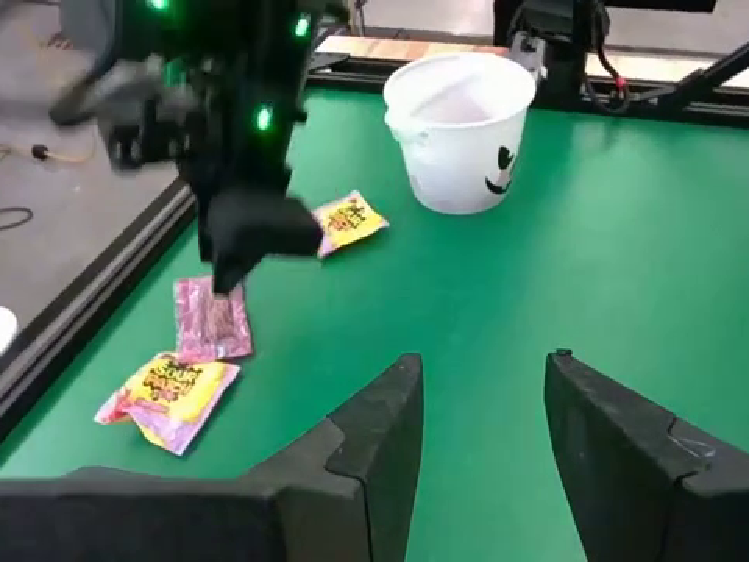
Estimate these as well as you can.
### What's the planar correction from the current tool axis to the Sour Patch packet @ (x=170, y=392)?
222 mm to the left, 158 mm down

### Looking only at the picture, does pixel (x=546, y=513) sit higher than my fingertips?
no

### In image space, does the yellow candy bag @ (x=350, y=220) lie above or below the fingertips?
above

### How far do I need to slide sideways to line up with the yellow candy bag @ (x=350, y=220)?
104 mm to the left

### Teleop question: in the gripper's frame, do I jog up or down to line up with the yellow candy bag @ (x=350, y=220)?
down

